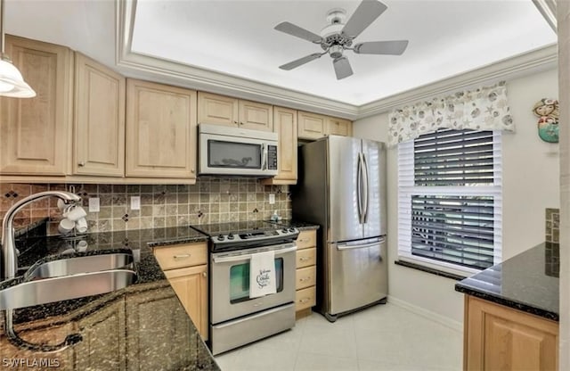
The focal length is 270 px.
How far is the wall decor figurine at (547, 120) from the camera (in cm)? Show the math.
Edge pixels: (546, 98), (546, 142)
Real size ≈ 32.4 cm
Size in pixels = 142 - 98 = 44 px
Depth = focal length × real size / size in pixels = 270 × 32.4 / 44 = 198.8 cm
